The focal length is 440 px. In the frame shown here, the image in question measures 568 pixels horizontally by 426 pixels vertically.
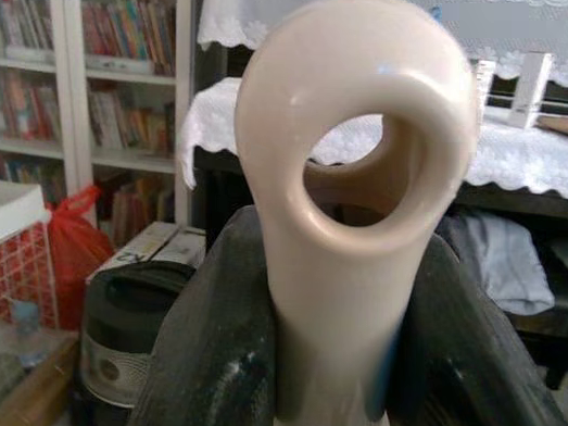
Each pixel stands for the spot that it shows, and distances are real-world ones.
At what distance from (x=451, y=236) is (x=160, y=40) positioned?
0.924 metres

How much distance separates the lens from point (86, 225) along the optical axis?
4.160 ft

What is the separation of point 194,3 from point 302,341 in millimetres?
1186

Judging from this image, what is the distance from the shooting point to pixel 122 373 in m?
0.783

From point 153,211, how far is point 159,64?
17.76 inches

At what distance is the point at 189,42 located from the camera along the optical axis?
1.124 m

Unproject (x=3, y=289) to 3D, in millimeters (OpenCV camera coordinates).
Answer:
(-721, 197, 1140)

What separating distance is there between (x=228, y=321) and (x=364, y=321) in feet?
0.061

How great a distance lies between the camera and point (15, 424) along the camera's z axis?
866mm

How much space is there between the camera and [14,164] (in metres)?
1.342

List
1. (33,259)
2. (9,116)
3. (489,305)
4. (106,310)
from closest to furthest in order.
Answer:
(489,305) → (106,310) → (33,259) → (9,116)

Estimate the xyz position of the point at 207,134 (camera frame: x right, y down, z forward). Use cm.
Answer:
(-14.6, -15.2, 84.2)

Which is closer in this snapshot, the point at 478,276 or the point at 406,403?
the point at 406,403

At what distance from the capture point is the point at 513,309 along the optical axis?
80.5 cm

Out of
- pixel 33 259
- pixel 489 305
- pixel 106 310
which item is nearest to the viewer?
pixel 489 305

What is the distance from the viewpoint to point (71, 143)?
4.145ft

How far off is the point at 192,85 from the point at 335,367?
1.200m

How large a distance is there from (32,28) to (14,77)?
159 mm

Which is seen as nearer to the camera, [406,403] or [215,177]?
[406,403]

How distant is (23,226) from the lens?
912mm

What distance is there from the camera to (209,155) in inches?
33.98

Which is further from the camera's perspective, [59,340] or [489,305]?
[59,340]

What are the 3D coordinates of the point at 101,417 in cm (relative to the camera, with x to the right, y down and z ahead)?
(-33.3, 37.3, 81.7)
